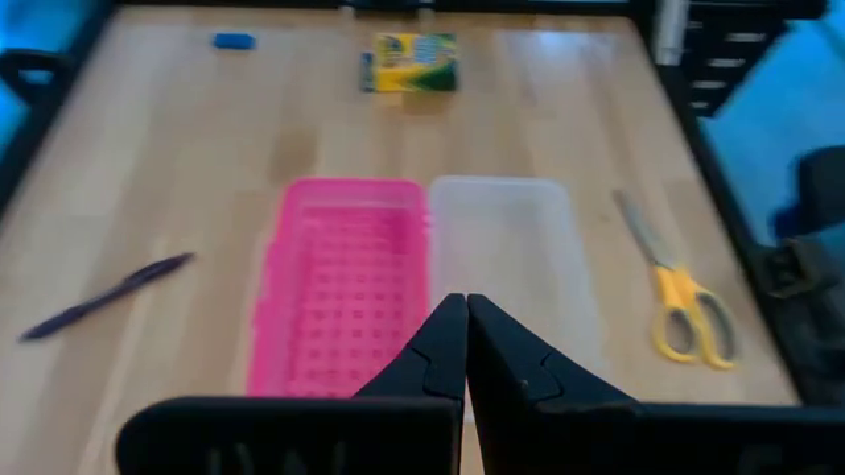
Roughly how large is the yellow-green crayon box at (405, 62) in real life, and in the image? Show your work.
Physical span ≈ 9.7 cm
Edge pixels: (372, 62), (456, 62)
Span in the image = 456 - 372 = 84 px
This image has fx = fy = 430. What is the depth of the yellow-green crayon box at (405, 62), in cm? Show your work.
Depth = focal length · physical span / span in the image = 430 · 9.7 / 84 = 49.7 cm
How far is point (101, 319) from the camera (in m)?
0.365
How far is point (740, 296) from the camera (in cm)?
40.5
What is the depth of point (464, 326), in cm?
8.3
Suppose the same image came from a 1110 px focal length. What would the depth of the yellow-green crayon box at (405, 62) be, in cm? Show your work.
Depth = focal length · physical span / span in the image = 1110 · 9.7 / 84 = 128.2 cm
